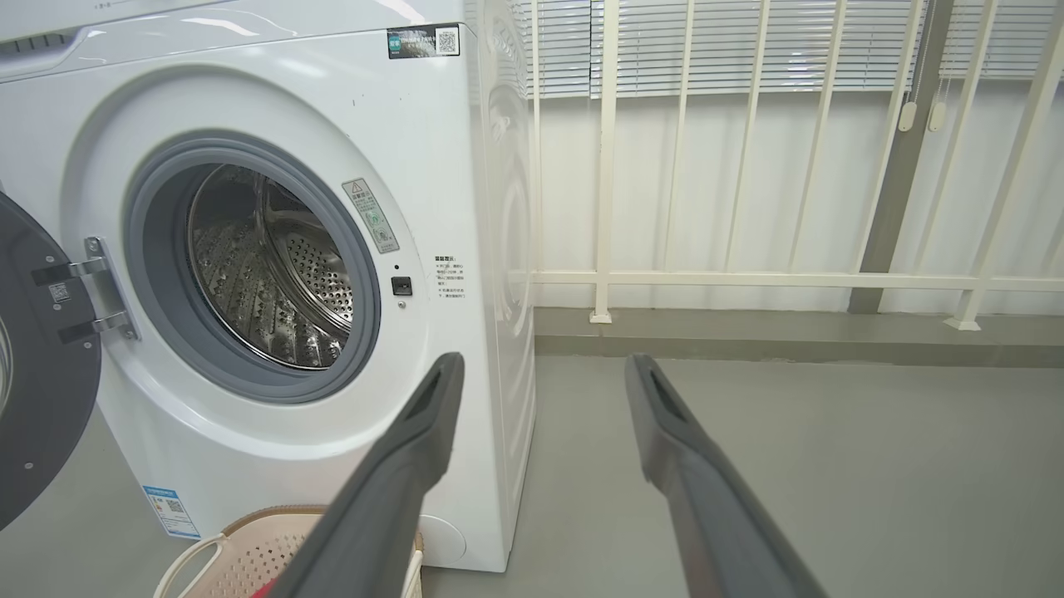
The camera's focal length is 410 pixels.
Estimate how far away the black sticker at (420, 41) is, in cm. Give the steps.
True size ≈ 6.7 cm
Edge pixels: (387, 43), (460, 39)
Size in pixels = √((460 − 387)² + (43 − 39)²) = 73 px
Depth = focal length × true size / size in pixels = 410 × 6.7 / 73 = 37.6 cm
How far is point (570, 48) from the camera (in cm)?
106.6
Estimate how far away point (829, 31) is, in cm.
101.1
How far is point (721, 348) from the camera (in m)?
1.19
